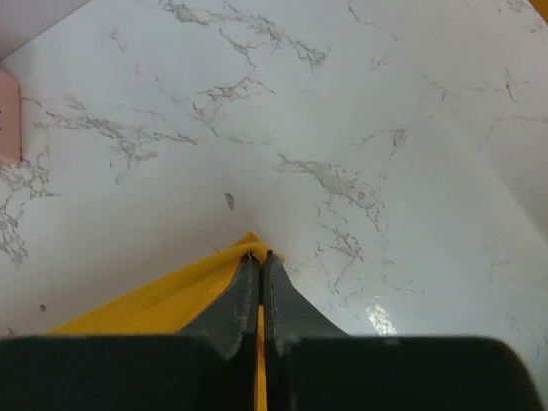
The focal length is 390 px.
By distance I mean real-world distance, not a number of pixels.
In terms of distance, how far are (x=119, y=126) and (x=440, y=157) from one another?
207mm

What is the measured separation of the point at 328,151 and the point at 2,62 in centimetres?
24.0

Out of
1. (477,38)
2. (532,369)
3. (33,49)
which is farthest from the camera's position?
(33,49)

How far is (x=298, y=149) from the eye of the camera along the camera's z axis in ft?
0.805

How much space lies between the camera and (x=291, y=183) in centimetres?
24.3

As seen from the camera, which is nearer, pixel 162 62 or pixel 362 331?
pixel 362 331

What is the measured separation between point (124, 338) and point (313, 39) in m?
0.252

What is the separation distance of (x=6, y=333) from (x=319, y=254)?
0.694 ft

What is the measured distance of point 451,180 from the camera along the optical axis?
9.21 inches

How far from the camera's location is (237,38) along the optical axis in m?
0.258

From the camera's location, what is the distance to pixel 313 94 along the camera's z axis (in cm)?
24.8

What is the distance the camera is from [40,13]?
25.9 cm

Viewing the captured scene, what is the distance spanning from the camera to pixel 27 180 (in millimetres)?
261

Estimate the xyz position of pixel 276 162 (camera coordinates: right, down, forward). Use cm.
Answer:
(0.2, -2.7, 24.6)

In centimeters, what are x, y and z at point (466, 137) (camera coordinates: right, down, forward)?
(11.6, -4.1, 23.6)

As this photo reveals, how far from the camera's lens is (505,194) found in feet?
0.755

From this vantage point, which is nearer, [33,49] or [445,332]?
[445,332]

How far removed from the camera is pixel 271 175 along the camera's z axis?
245 millimetres

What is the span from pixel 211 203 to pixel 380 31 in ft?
0.504

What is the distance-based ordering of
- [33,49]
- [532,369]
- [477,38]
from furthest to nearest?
[33,49] → [477,38] → [532,369]

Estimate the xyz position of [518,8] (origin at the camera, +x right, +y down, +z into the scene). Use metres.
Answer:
(0.151, -0.122, 0.242)

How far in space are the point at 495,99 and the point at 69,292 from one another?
0.964ft

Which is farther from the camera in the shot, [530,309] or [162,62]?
[162,62]
